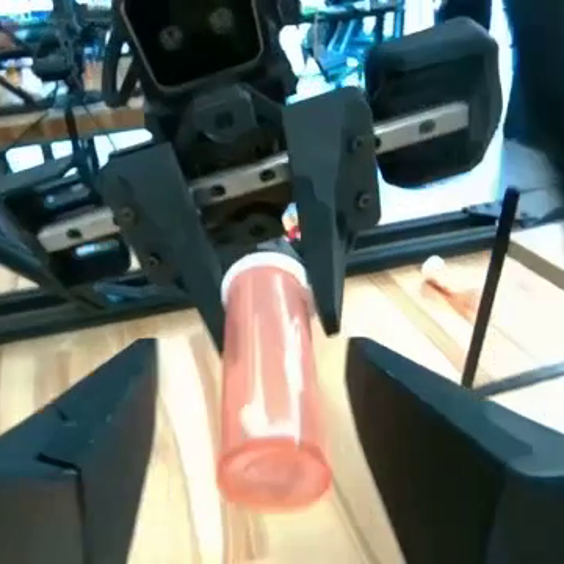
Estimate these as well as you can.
can you tell me if the white cap seen at (262, 259) is down or up from the pinkish-orange bottle in the picture?

up

Thinking about the white cap seen at (262, 259), would the pinkish-orange bottle need to go farther away from the camera or closer to the camera to end up in the same spot?

farther

